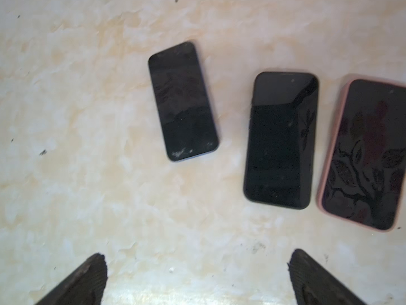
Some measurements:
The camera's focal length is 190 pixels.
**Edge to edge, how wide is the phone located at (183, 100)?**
About 0.070 meters

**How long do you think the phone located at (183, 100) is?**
About 0.146 meters

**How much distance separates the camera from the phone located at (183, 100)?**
About 0.253 meters

